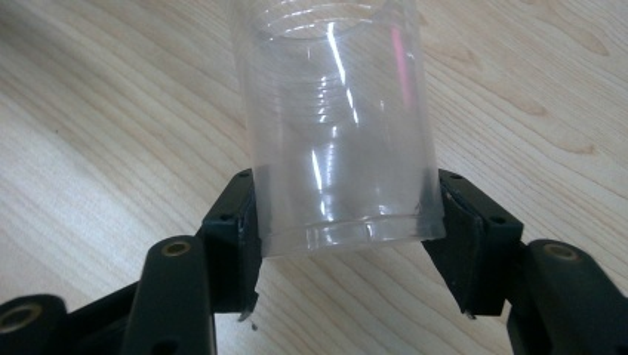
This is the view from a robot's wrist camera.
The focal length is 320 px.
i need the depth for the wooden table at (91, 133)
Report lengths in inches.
I'd say 5.9 in.

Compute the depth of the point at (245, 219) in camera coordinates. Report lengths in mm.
About 74 mm.

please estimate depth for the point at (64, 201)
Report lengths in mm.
That's 144 mm.

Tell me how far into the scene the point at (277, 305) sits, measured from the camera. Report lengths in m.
0.146 m, roughly.

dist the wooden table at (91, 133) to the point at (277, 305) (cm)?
approx 11.8 cm

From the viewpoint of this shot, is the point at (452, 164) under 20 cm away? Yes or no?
Yes.

